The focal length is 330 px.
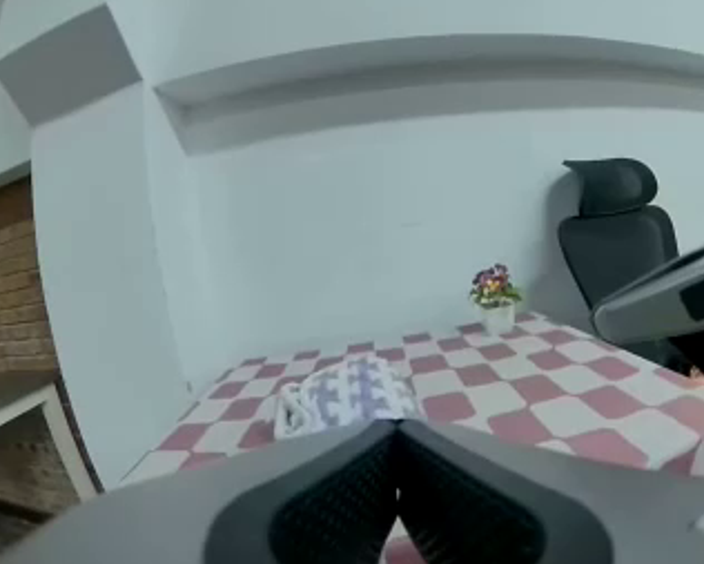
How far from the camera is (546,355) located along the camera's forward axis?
1.826ft

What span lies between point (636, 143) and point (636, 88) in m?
0.208

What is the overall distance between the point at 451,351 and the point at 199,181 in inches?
31.22

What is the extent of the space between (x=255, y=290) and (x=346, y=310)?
0.837 ft

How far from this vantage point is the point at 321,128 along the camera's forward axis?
2.807 feet

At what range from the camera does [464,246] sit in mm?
877

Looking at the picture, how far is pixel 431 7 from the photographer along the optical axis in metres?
0.647

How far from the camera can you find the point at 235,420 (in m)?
0.549

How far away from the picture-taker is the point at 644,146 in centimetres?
80.9

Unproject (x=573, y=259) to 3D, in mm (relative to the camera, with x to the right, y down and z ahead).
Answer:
(513, -46, 680)

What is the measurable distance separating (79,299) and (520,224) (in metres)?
1.198

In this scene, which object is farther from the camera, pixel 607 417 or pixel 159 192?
pixel 159 192

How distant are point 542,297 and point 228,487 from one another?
3.265 ft

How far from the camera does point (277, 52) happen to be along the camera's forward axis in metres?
0.685

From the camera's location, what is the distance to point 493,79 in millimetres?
813

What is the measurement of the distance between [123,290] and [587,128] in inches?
53.43

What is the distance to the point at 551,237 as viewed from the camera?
862 mm

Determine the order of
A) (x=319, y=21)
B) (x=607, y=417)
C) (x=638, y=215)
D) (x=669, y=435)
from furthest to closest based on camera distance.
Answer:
(x=638, y=215) → (x=319, y=21) → (x=607, y=417) → (x=669, y=435)

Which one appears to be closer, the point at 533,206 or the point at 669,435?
the point at 669,435

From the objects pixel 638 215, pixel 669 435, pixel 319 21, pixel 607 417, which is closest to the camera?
pixel 669 435

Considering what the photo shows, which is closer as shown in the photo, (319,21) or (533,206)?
(319,21)

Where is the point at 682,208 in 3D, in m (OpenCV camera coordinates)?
(1.137, -0.237, 0.824)

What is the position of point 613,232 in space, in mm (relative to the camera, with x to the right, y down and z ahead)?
(694, -122, 732)
